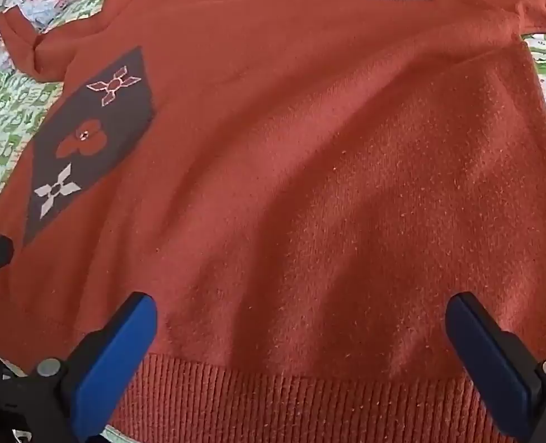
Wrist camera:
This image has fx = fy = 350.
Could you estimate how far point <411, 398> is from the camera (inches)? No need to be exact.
around 5in
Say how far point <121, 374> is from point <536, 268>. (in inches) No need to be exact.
around 7in
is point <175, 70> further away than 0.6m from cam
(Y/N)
N
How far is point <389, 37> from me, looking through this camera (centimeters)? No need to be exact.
around 24cm
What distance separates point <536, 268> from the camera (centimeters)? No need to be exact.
around 12cm
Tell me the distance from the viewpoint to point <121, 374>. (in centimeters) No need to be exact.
around 8cm
